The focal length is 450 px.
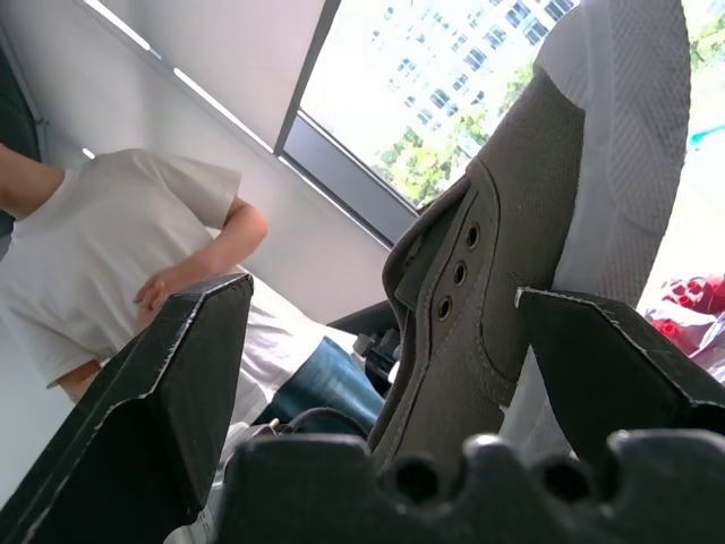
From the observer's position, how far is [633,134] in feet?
0.297

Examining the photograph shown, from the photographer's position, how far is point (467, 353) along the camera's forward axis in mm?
122

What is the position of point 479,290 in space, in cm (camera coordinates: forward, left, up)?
(12.2, -3.3, -0.5)

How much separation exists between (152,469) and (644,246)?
98 mm

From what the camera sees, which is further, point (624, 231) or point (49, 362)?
point (49, 362)

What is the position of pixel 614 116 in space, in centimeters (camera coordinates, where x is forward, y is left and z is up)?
(9.2, -5.3, 3.2)

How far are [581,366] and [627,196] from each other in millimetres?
37

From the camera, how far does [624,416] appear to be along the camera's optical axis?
2.74 inches

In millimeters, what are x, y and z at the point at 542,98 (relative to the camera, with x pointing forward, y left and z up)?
(112, -46, 44)

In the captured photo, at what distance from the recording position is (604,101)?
9.4cm

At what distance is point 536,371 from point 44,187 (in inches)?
41.41

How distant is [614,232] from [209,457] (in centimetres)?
8.8

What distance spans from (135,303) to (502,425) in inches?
35.00

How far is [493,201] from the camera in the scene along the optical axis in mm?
123

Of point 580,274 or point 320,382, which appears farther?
point 320,382

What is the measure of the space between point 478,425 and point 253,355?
2.659 ft

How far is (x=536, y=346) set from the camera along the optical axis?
94mm

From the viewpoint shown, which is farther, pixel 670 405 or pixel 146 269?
pixel 146 269

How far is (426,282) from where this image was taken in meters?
0.164

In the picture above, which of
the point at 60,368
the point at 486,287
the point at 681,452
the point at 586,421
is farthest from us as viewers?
the point at 60,368

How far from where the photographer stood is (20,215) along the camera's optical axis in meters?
0.883

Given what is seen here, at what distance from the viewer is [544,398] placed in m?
0.096

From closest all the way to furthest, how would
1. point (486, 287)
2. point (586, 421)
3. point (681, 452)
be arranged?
1. point (681, 452)
2. point (586, 421)
3. point (486, 287)
